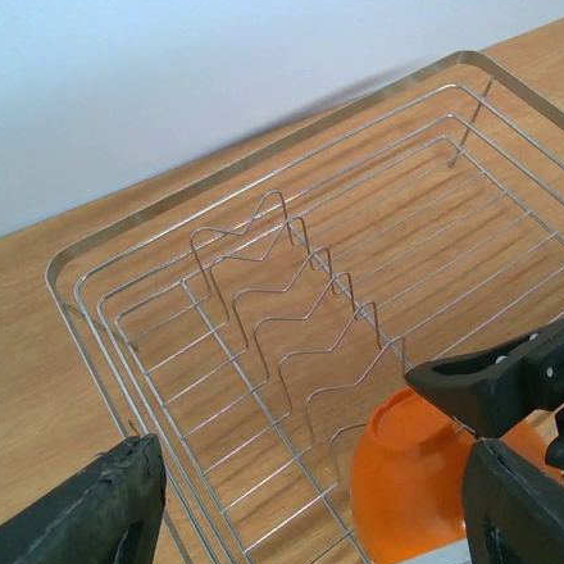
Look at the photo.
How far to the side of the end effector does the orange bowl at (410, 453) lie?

5.2 centimetres to the right, more or less.

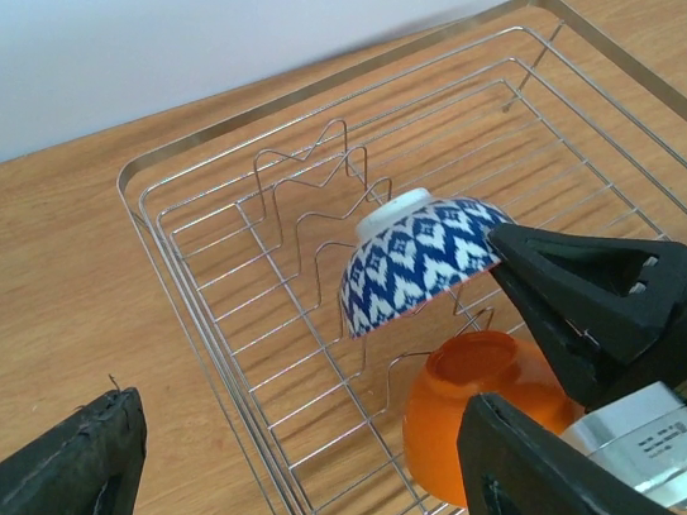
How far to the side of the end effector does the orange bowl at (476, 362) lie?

9.9 centimetres to the right, more or less.

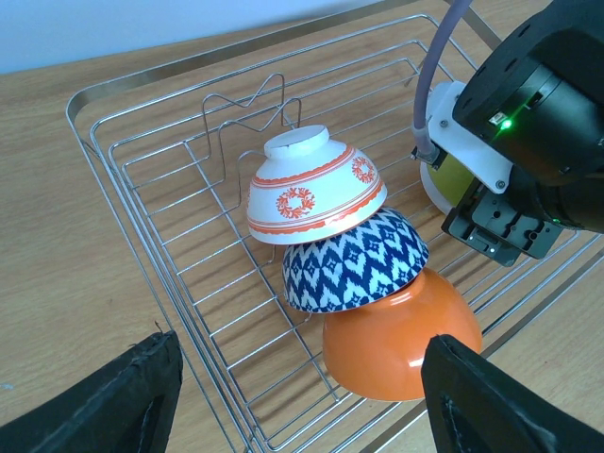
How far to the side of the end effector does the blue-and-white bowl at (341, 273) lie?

2.5 centimetres to the right, more or less.

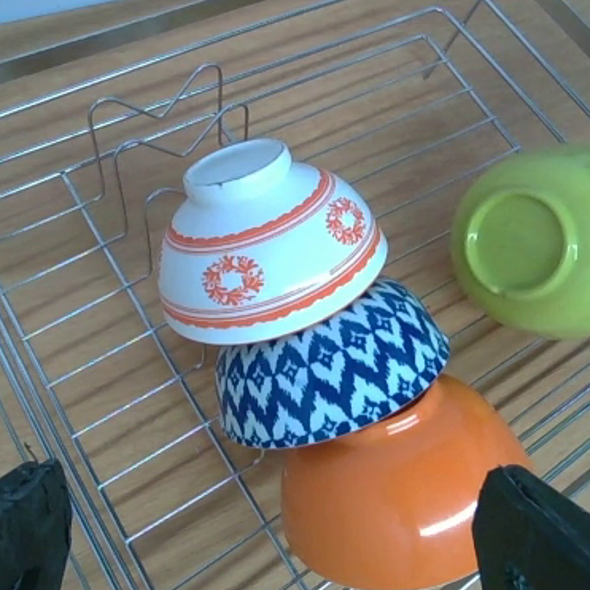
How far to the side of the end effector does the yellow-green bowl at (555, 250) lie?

13.9 centimetres to the right, more or less.

